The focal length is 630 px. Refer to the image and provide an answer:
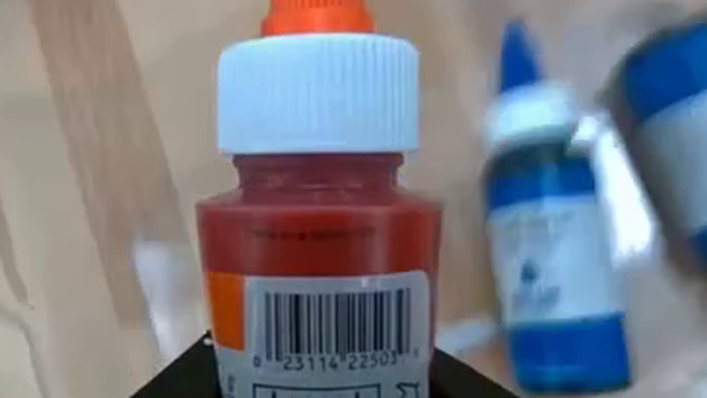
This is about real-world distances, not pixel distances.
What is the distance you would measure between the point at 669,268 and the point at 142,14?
237mm

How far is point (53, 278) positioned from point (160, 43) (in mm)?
120

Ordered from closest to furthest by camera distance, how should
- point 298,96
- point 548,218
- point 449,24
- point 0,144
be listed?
1. point 298,96
2. point 548,218
3. point 449,24
4. point 0,144

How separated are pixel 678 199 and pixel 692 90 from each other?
0.032 meters

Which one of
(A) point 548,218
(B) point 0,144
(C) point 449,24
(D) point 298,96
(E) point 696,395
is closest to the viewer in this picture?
(D) point 298,96

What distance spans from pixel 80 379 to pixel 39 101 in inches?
5.30

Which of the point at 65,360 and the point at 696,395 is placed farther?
the point at 65,360

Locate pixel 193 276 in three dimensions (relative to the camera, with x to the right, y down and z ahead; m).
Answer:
(-0.069, 0.033, 0.263)

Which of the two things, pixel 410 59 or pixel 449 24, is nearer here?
pixel 410 59

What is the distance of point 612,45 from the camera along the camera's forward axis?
245 mm

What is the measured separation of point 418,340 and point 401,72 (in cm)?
3.4

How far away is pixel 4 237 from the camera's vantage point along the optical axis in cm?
28.3

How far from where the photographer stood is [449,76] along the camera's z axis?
254 mm

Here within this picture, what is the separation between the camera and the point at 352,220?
2.95 inches

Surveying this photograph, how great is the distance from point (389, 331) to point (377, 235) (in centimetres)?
1.2

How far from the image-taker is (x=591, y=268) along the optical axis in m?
0.201

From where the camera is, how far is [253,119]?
7.9cm

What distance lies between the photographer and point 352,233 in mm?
75

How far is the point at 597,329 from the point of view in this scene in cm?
19.8

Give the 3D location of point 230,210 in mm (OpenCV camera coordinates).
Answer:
(-16, 1, 78)

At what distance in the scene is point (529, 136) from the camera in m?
0.213

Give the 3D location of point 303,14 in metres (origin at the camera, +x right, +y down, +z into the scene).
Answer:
(-0.007, -0.023, 0.082)

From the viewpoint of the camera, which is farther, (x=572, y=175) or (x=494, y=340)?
(x=494, y=340)
